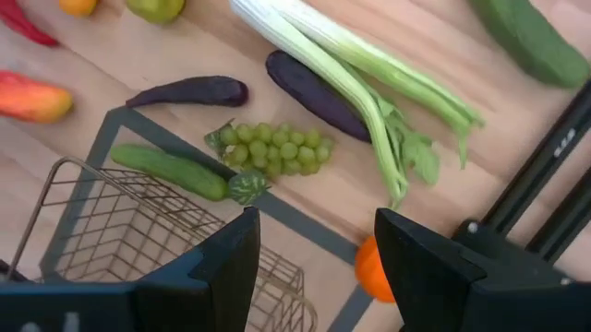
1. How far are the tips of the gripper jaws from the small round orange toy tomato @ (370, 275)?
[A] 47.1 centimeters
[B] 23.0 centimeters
B
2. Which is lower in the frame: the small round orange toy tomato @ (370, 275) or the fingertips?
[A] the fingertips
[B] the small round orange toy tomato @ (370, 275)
B
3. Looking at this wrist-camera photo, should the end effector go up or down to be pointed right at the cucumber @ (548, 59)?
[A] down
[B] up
B
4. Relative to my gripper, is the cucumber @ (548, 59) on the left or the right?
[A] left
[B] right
B
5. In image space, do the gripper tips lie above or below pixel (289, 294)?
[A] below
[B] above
B
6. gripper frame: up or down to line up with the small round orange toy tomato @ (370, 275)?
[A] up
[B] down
B
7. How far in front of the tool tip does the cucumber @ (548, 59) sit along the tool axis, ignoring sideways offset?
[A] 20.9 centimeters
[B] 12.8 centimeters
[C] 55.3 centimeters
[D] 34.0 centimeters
A
